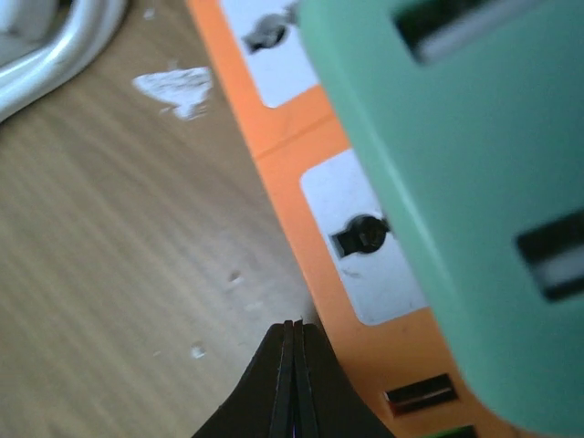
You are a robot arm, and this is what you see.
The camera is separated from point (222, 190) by 12 cm.
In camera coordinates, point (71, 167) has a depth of 14 cm.
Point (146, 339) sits 13 cm from the camera.
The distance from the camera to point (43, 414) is 14 cm.
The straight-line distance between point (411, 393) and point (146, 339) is 9 cm.
